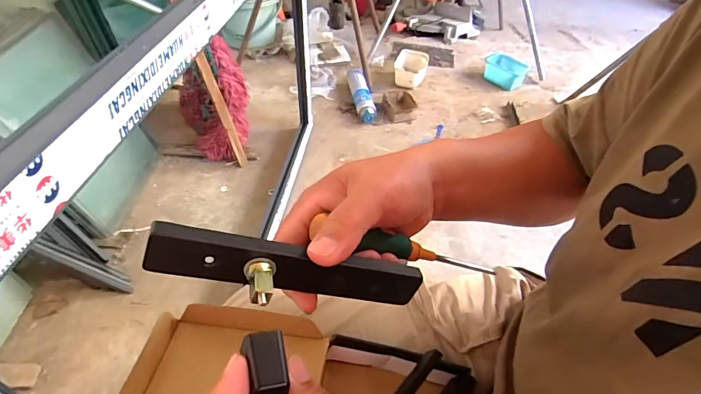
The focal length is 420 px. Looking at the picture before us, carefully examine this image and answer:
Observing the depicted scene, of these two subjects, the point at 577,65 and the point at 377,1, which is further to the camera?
the point at 377,1

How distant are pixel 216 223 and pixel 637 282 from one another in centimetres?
109.0

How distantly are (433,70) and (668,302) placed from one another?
1.820 m

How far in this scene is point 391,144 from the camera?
4.981ft

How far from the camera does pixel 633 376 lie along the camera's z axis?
0.271 metres

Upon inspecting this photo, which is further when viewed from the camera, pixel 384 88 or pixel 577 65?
pixel 577 65

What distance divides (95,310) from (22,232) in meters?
0.776

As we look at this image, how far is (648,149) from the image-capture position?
0.937 feet

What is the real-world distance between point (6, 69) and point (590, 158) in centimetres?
148.5

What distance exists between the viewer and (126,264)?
3.455ft

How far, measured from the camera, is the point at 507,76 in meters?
1.845

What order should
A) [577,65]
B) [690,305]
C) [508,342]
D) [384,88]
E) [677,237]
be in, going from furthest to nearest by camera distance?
[577,65] > [384,88] > [508,342] > [677,237] > [690,305]

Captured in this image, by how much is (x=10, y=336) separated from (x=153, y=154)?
0.617 meters

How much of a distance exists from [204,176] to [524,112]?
51.30 inches

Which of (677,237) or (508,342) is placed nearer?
(677,237)

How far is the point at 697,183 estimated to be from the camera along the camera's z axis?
0.825 feet

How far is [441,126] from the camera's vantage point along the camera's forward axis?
1610 mm

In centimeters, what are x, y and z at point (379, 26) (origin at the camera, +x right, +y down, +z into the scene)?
(15.9, -95.3, 231.6)

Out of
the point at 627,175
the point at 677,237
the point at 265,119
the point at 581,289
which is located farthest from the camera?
the point at 265,119

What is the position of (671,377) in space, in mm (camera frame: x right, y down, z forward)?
(192, 108, 248)

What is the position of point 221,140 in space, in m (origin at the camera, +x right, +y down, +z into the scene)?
(-0.419, -0.184, 1.346)

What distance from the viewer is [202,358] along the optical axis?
0.371 metres

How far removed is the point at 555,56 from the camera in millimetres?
2236
